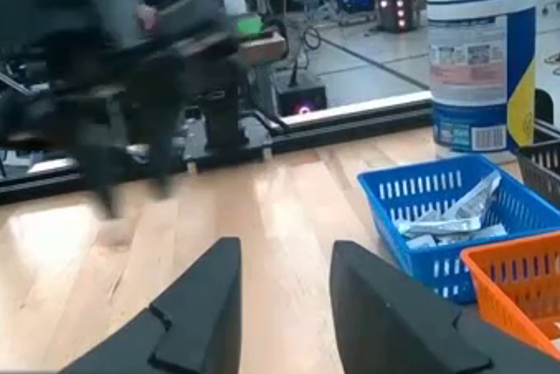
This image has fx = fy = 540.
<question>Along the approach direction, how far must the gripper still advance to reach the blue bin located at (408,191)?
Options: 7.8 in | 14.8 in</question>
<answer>14.8 in</answer>
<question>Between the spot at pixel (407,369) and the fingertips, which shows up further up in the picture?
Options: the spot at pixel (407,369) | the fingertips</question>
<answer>the fingertips</answer>
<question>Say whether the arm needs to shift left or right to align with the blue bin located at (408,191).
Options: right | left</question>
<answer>right</answer>
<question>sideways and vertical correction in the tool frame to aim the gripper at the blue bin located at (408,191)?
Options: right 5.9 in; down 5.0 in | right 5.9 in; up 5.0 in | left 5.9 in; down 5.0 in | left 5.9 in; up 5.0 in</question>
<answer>right 5.9 in; down 5.0 in</answer>
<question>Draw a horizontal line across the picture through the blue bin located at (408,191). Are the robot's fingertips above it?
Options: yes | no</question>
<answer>no</answer>
